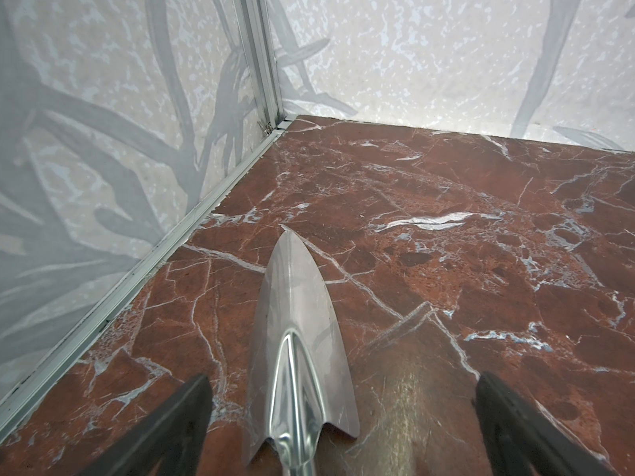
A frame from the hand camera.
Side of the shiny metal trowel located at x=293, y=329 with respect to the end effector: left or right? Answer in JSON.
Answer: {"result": "left"}
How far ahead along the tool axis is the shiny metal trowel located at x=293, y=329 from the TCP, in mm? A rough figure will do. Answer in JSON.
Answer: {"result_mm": 62}
